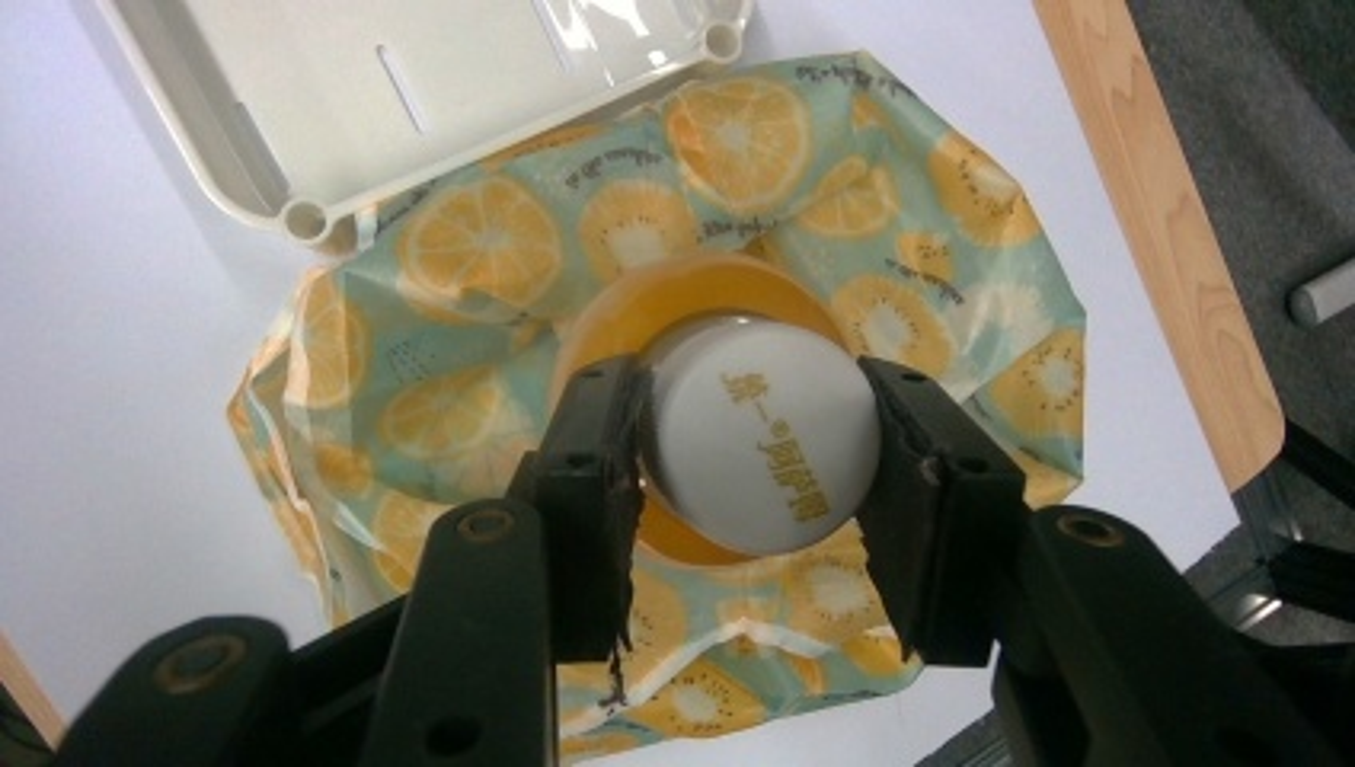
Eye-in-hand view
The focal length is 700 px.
<question>What would you say the width of the white cap is?</question>
<answer>0.029 m.</answer>
<question>Which is at less depth: the white cap or the bag?</question>
<answer>The white cap.</answer>
<question>How far apart are the bag @ (484, 241) and the white cap @ (752, 436) in real space, point to point?</question>
<answer>0.141 m.</answer>
